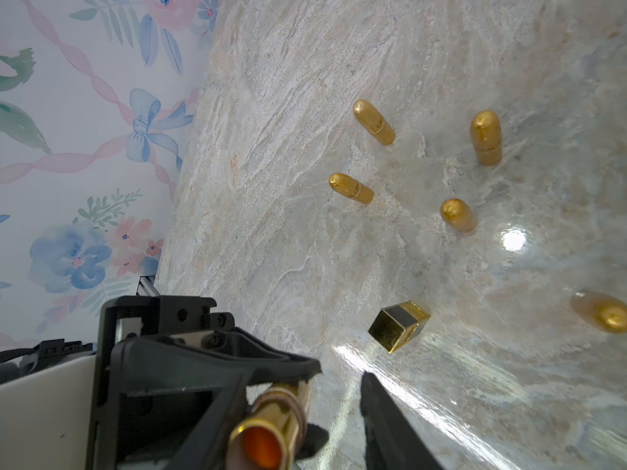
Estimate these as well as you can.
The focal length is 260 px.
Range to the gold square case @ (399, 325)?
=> around 19.9cm
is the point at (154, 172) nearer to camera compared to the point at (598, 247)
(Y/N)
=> N
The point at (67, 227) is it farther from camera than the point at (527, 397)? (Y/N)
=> Y
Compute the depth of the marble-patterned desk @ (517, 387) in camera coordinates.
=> around 21.2cm
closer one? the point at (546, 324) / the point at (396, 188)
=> the point at (546, 324)
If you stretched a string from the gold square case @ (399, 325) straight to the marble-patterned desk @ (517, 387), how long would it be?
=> around 11.0cm
